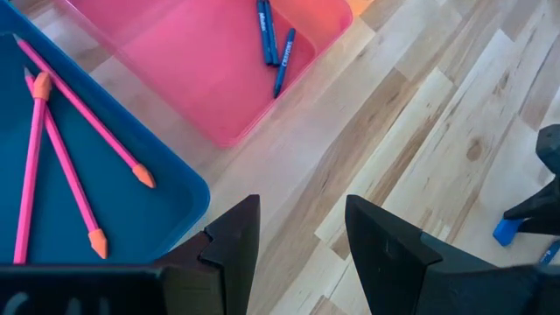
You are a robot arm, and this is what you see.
If you use the blue crayon seen at (281, 77) as a reference, is the pink pencil seen at (141, 171) on the left or the right in the photo?

left

Which way, left or right, should the pink bin seen at (185, 42) be dragged across the image to reach the blue crayon seen at (281, 77)?

right

Considering only up and down in the image, which one takes the gripper toward the blue crayon seen at (281, 77)?

up

